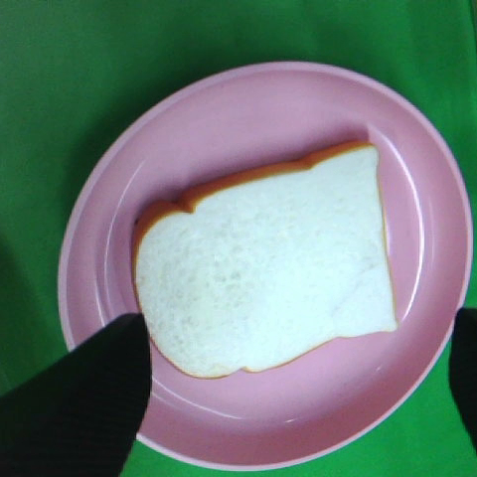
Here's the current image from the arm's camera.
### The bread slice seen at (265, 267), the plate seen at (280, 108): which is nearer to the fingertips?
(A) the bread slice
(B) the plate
A

